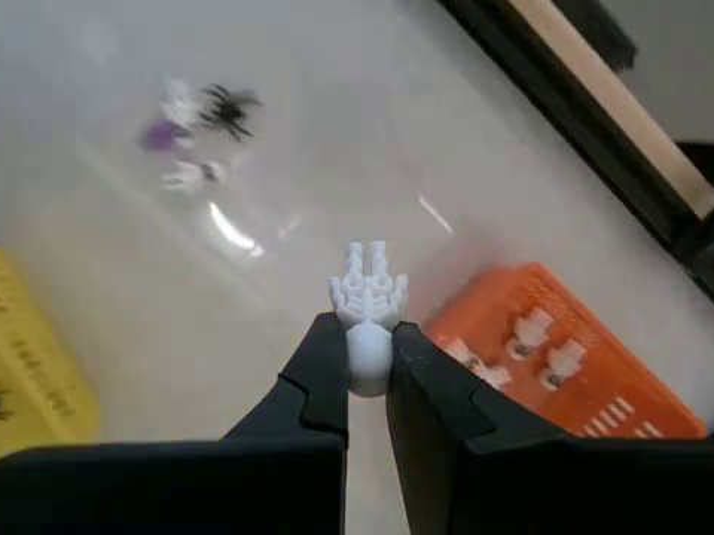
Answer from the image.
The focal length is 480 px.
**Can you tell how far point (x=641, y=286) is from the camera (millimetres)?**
313 millimetres

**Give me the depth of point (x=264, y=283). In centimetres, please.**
29.8 centimetres

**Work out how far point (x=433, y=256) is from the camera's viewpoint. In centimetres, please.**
30.0 centimetres

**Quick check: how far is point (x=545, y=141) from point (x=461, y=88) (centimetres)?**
5.9 centimetres

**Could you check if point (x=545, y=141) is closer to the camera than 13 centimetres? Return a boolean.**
False

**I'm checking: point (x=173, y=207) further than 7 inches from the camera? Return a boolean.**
True

